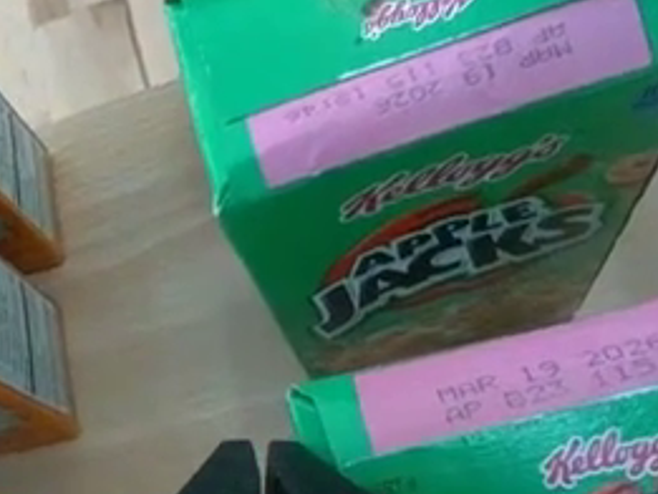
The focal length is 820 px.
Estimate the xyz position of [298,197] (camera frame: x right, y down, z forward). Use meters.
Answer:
(-0.005, -0.007, 0.124)

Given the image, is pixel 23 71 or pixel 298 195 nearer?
pixel 298 195

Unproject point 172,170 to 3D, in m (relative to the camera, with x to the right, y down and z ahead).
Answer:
(-0.051, -0.025, 0.262)

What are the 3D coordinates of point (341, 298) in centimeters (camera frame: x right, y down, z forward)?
(0.2, 1.1, 16.7)

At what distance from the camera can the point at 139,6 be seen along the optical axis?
1.134ft

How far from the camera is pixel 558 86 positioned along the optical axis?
0.396 feet

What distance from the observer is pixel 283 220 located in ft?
0.42

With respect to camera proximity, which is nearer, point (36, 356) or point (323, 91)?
point (323, 91)

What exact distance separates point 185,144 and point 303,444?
179 mm

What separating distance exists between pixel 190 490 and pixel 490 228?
0.291 feet

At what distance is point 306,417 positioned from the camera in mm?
107

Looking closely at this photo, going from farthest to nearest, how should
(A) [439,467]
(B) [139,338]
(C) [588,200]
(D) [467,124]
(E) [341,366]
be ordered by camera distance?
(B) [139,338], (E) [341,366], (C) [588,200], (D) [467,124], (A) [439,467]

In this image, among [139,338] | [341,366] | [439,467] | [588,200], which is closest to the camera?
[439,467]

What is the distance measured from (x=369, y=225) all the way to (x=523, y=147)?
0.088 feet

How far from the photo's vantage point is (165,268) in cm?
24.8

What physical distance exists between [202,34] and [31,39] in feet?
0.81

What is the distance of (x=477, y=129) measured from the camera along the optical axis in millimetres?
123

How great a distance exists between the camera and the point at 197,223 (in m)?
0.25

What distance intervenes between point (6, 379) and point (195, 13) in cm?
10.5

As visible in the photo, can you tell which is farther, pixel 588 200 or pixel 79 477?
pixel 79 477

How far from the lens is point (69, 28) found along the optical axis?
1.135 ft

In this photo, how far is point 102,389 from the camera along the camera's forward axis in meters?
0.23
